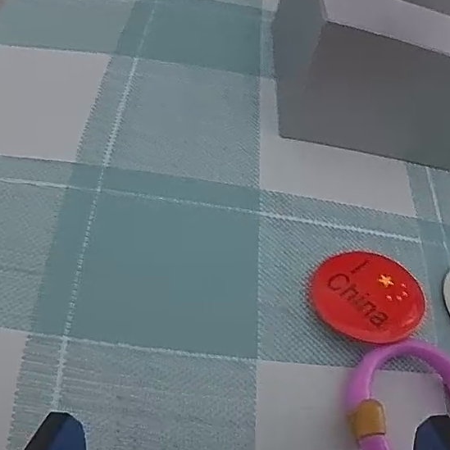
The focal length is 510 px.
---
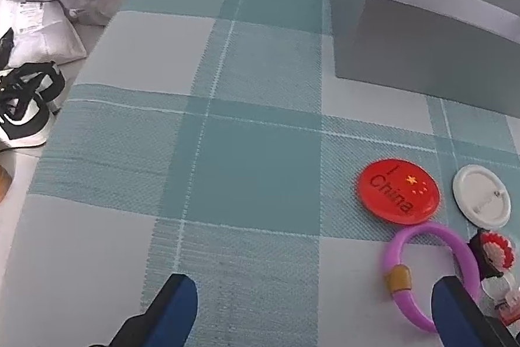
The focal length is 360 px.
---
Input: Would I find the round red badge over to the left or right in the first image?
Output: right
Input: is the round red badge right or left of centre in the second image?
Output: right
